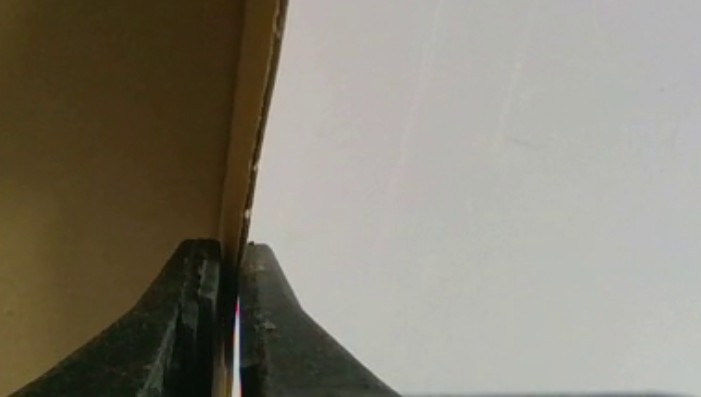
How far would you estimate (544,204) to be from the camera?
62.6 centimetres

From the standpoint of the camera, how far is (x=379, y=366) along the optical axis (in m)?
0.667

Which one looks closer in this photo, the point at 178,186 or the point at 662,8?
the point at 178,186

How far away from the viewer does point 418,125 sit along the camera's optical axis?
0.612 metres

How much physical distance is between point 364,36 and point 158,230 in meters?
0.451

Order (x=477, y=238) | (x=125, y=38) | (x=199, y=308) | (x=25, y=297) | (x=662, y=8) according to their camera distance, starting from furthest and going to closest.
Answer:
(x=477, y=238)
(x=662, y=8)
(x=25, y=297)
(x=125, y=38)
(x=199, y=308)

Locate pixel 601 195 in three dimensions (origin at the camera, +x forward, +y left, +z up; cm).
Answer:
(62.0, -18.3, 0.3)

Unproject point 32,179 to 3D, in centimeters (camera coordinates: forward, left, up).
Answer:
(16.0, 6.6, 0.4)

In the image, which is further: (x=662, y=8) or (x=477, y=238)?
(x=477, y=238)

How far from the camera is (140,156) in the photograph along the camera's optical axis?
0.523 feet

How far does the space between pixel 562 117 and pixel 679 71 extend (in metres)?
0.085

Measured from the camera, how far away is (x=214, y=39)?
0.496 feet

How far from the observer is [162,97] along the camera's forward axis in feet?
0.509

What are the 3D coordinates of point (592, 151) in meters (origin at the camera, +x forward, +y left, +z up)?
(0.612, -0.175, 0.036)

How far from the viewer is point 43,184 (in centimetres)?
16.1

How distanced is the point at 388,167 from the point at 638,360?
0.245m

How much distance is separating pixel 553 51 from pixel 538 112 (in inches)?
1.79

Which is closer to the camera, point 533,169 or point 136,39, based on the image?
point 136,39

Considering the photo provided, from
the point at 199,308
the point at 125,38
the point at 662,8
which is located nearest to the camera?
the point at 199,308

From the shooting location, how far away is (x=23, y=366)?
0.583 ft

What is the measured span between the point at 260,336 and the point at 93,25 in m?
0.083

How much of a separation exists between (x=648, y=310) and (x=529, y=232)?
0.108 m

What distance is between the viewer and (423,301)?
65.0 centimetres
